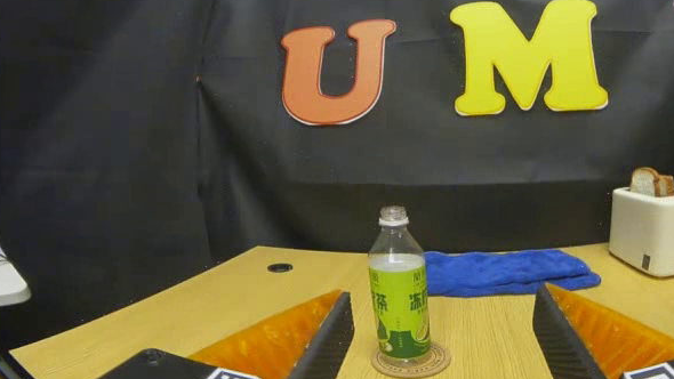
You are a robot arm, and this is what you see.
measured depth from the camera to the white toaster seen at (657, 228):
38.2cm.
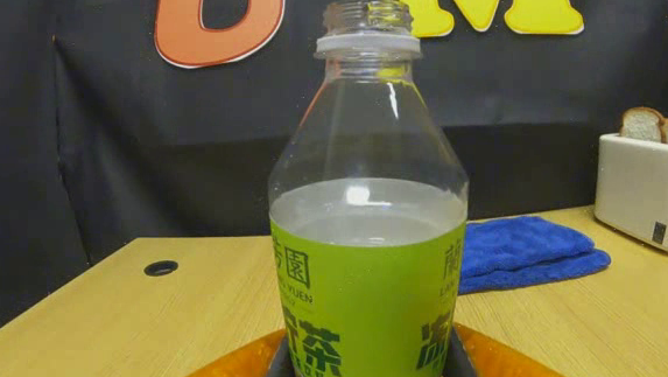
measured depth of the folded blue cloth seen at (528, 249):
35.4cm.
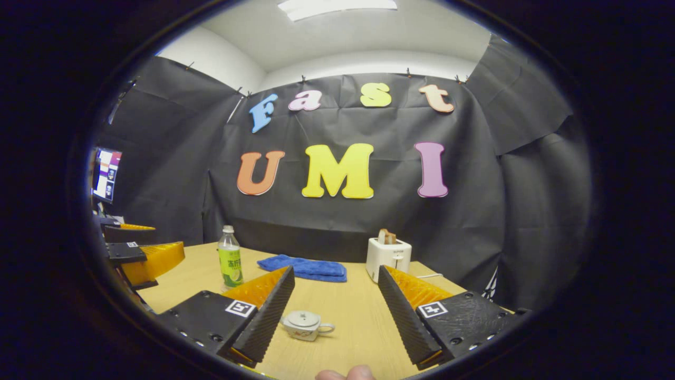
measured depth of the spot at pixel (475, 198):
64.1cm.
